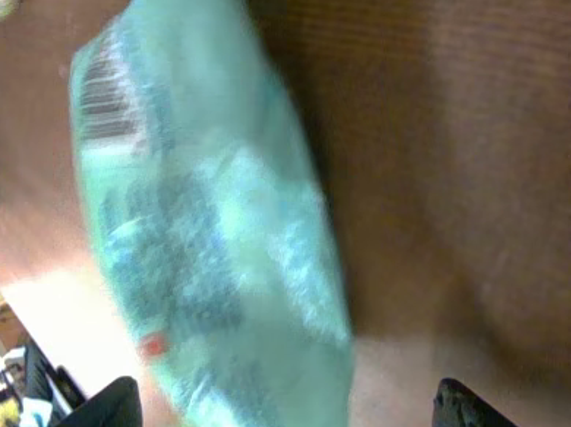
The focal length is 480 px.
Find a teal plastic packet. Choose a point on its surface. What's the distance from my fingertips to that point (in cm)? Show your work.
Where the fingertips would meet: pixel (281, 403), depth ≈ 9.5 cm
Teal plastic packet: pixel (214, 244), depth ≈ 9.3 cm
Forward = object depth - fingertip depth = 9.3 - 9.5 = -0.2 cm
Right of the fingertips ≈ -1.3 cm
Down from the fingertips ≈ -3.2 cm
Total distance = √(forward² + right² + down²) = √((-0.2)² + (-1.3)² + (-3.2)²) = 3.5 cm
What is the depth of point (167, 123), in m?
0.088
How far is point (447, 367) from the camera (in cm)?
10.3
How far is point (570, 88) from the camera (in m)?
0.065
